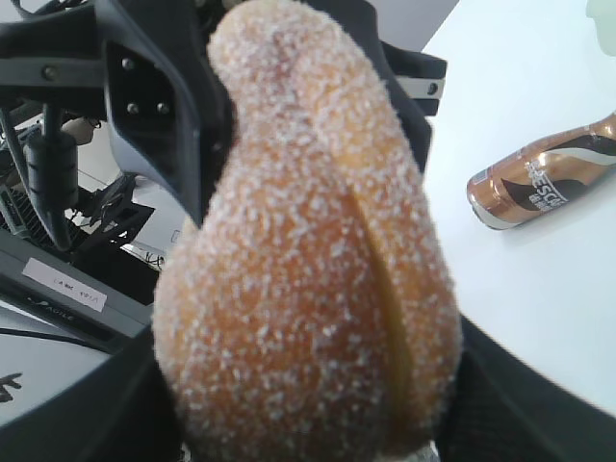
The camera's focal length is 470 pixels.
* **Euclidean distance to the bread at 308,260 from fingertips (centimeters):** 5.4
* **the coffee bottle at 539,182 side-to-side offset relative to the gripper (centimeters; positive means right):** 19.9
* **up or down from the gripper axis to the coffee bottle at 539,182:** down
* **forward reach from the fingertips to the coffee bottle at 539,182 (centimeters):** 26.4
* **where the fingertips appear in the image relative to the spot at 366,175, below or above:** below
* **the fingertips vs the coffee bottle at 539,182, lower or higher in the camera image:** lower
